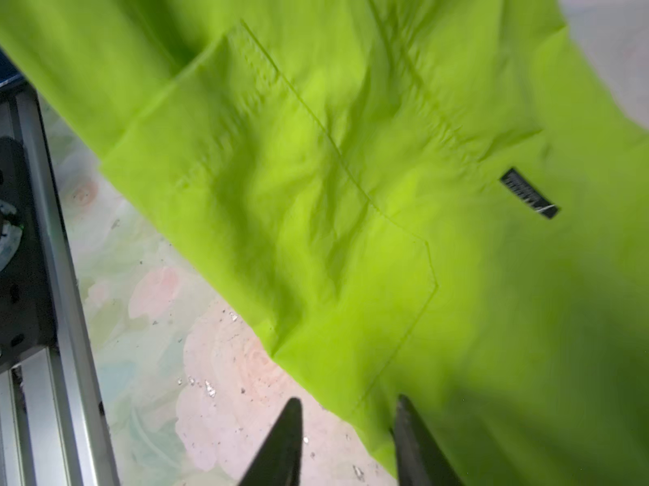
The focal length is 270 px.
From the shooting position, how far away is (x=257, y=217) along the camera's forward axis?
0.418ft

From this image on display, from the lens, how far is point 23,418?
0.669 feet

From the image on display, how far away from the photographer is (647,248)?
152mm

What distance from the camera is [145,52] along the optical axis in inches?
3.99

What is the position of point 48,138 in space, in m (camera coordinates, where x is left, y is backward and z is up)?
(0.261, -0.285, 0.093)

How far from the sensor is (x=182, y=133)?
4.27 inches

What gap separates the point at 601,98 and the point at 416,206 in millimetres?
176

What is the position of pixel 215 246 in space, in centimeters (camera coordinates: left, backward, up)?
(4.5, -11.9, -0.2)

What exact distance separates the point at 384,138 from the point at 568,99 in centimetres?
15.8

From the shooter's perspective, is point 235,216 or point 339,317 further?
point 339,317

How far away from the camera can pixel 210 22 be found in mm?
110

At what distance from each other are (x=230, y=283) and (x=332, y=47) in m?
0.104

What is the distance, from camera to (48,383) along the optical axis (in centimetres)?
20.9

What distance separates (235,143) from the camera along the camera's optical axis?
4.52 inches

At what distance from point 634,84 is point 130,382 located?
1.396 feet

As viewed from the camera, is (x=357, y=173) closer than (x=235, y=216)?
No

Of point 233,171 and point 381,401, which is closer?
point 233,171

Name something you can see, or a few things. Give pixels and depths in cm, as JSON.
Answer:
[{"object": "hem", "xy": [315, 386], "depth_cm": 15.0}]
